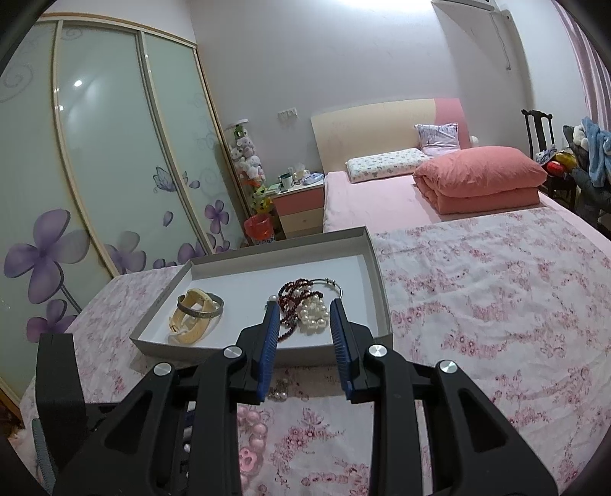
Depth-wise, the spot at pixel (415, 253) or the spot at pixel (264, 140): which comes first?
the spot at pixel (415, 253)

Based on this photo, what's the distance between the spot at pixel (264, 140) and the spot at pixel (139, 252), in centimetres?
151.3 cm

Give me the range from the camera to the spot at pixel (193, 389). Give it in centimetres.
6.0 cm

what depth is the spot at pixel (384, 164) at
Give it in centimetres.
159.1 cm

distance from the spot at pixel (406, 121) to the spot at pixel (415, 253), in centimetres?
194.1 cm

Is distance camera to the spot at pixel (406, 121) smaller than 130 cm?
no

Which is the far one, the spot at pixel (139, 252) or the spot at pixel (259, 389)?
the spot at pixel (139, 252)

